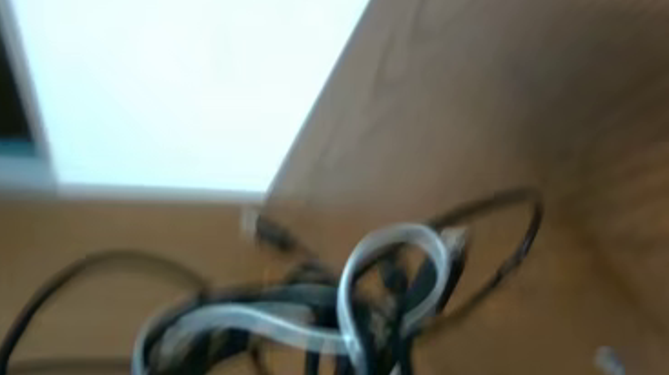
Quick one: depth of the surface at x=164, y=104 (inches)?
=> 30.4 inches.
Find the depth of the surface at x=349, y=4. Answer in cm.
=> 62.3 centimetres.
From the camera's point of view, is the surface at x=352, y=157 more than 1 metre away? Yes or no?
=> No.
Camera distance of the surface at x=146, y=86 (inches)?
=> 29.0 inches.
